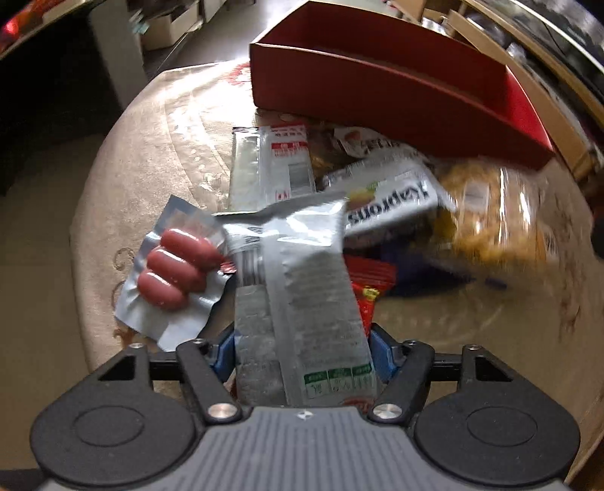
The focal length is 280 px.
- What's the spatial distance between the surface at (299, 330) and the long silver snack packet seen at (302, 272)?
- ~2.6cm
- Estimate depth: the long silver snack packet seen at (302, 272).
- ~12.7cm
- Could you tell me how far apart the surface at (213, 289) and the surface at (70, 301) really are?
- ~12.6cm
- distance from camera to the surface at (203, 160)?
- ~19.8cm
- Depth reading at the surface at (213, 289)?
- ~15.8cm
